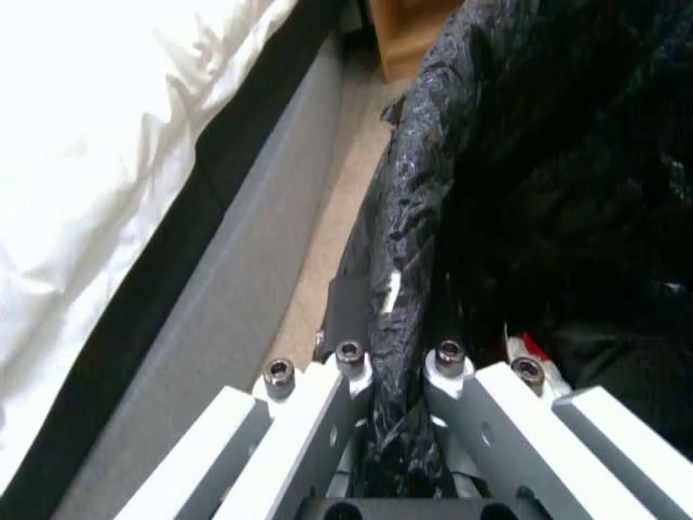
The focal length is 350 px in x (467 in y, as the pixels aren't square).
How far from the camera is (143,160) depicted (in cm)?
39.9

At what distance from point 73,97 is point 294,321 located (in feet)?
1.394

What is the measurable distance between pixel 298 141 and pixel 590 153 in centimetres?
65.9

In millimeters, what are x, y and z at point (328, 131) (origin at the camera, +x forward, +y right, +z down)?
(954, -52, -267)

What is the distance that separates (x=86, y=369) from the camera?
378mm

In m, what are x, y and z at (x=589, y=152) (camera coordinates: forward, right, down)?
(0.172, 0.118, -0.041)

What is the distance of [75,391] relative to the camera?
0.368 metres

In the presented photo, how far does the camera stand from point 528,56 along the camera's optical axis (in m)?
0.129

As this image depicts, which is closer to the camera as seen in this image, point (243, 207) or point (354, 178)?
point (243, 207)

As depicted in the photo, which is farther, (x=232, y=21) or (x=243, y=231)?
(x=243, y=231)

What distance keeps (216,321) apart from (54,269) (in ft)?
0.797

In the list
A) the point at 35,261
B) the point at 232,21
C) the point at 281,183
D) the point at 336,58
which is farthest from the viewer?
the point at 336,58

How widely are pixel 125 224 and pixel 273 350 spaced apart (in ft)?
1.058

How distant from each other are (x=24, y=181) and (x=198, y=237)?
237mm

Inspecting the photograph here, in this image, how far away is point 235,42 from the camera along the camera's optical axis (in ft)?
1.774

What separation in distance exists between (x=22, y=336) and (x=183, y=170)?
0.753 feet

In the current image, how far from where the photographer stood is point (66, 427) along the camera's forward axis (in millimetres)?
364

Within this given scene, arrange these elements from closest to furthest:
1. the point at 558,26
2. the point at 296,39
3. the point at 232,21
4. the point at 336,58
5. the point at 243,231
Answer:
1. the point at 558,26
2. the point at 232,21
3. the point at 243,231
4. the point at 296,39
5. the point at 336,58

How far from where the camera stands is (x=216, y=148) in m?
0.558

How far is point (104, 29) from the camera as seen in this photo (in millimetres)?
360

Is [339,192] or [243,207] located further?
[339,192]

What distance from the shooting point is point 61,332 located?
1.063 ft

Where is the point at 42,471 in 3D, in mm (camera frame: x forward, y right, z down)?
(346, -300, 153)
